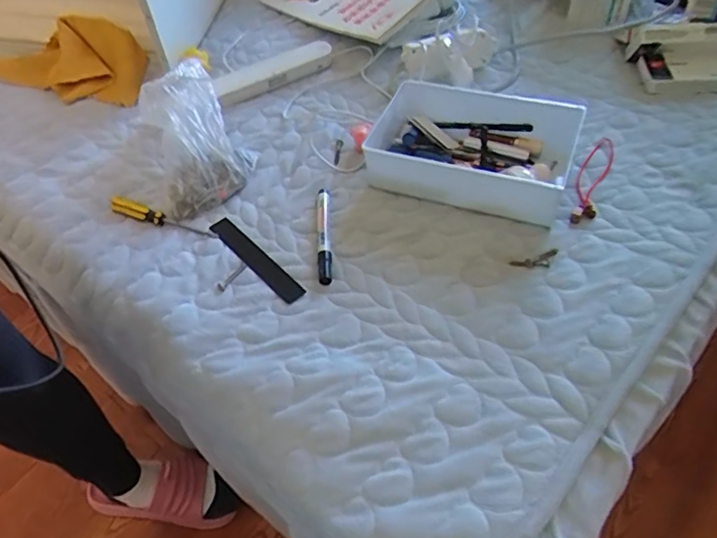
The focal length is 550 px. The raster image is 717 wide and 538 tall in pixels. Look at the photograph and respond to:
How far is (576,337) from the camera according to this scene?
1.633ft

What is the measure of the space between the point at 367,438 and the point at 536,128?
41.3 cm

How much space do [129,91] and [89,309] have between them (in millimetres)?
398

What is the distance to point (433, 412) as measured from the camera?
0.462 m

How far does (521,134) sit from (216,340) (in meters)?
0.423

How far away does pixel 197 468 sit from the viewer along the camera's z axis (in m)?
0.857

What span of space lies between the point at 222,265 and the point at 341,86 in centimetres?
34.8

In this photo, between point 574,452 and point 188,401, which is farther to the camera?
point 188,401

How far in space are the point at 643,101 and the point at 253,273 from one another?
55.4cm

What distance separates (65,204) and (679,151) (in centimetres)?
73.5

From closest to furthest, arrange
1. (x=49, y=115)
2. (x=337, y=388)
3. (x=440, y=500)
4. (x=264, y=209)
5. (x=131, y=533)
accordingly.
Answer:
(x=440, y=500) < (x=337, y=388) < (x=264, y=209) < (x=49, y=115) < (x=131, y=533)

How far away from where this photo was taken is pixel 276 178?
675 millimetres

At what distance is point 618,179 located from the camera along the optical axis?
0.626 meters

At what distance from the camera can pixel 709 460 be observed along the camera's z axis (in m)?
0.868

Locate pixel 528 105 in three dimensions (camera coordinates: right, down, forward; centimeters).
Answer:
(19.7, -18.9, 63.2)

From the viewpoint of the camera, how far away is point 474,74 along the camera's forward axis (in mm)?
771

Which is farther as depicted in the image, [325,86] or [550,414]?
[325,86]

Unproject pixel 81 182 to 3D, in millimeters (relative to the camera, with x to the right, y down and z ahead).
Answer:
(-340, -106, 670)

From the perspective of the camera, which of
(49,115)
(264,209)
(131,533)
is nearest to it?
(264,209)

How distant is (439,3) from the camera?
0.814 metres

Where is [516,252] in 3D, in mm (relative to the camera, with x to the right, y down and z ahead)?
(166, -17, 573)

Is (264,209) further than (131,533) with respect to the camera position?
No

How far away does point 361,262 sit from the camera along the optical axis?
22.65 inches
